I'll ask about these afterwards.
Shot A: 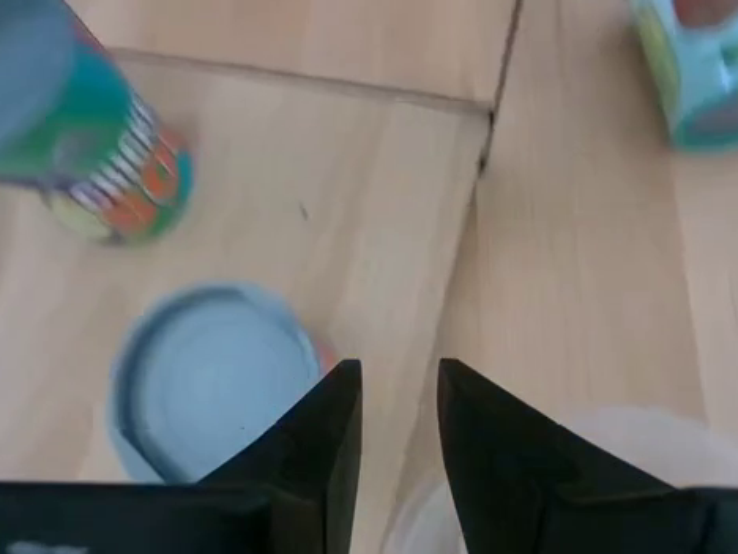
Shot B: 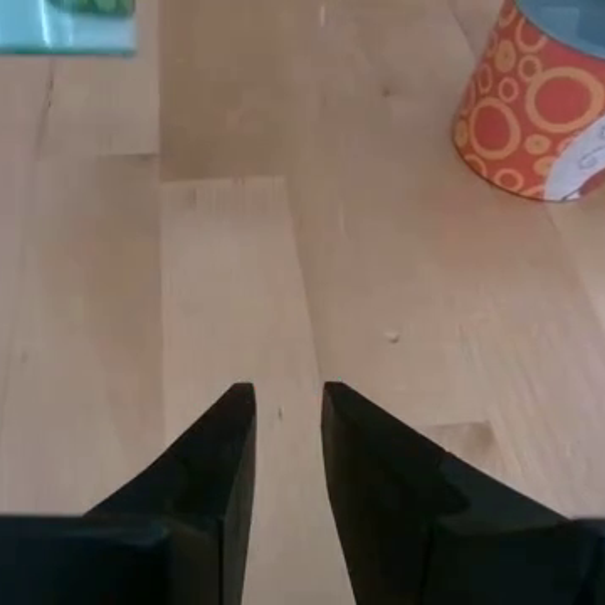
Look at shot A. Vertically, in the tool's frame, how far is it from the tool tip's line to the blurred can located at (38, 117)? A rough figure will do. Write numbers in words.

Two inches up

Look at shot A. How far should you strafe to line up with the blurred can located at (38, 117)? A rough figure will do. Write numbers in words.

Four inches left

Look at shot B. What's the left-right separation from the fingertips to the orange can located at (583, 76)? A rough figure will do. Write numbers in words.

Four inches right

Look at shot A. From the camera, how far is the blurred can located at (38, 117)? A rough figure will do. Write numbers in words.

Six inches

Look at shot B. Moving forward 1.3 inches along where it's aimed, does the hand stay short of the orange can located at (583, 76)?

Yep

